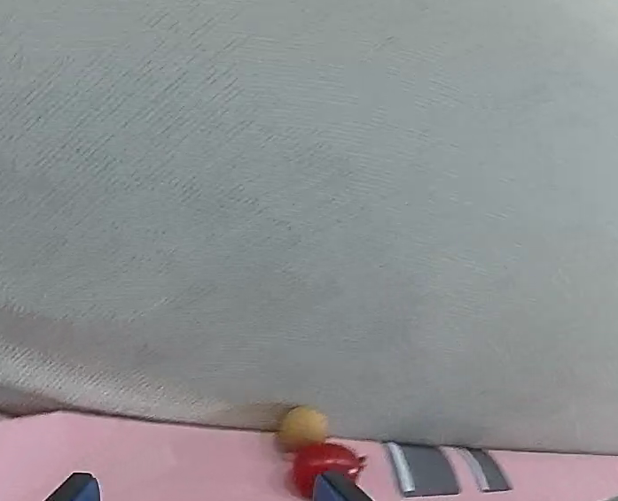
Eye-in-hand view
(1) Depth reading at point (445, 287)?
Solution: about 0.342 meters
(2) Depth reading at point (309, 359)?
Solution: about 0.336 meters
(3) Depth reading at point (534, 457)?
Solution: about 0.423 meters
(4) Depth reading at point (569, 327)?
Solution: about 0.387 meters
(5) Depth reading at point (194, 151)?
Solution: about 0.272 meters
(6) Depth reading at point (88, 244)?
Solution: about 0.273 meters
